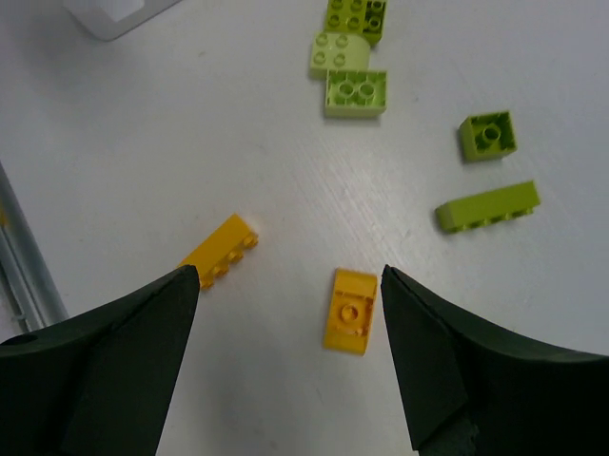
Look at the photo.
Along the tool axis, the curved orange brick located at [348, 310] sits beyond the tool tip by 51 millimetres.
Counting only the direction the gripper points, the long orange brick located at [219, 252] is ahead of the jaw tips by 82 millimetres.
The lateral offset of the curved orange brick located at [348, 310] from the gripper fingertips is 39 millimetres right.
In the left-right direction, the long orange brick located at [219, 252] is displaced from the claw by 57 millimetres left.
